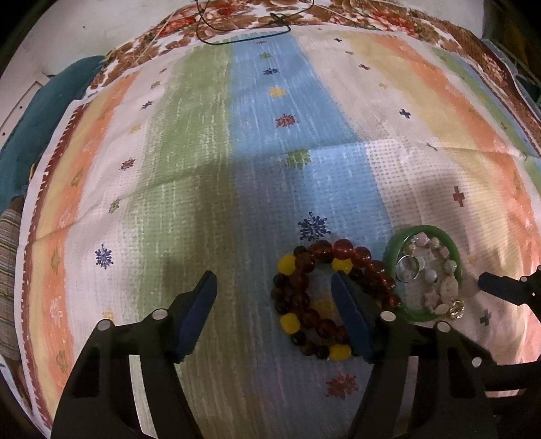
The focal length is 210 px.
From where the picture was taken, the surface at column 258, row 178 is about 6 in away.
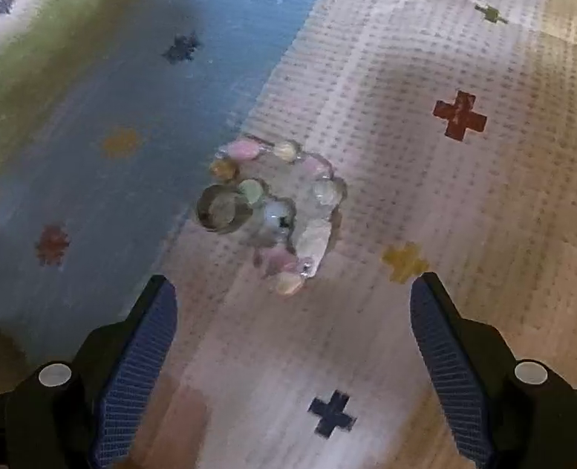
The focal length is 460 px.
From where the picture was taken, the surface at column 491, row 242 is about 6 in away.
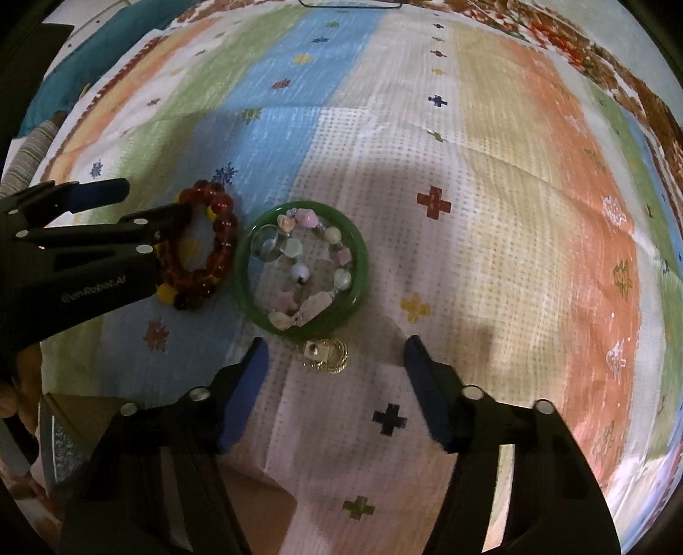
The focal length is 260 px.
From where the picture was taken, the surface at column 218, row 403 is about 3 in away.
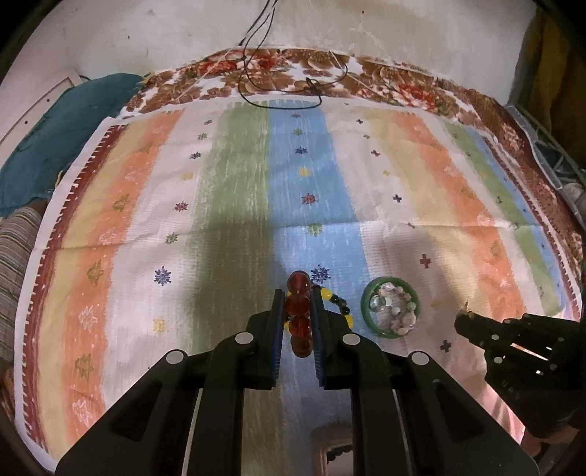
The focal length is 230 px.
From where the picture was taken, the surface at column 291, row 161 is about 14 in away.
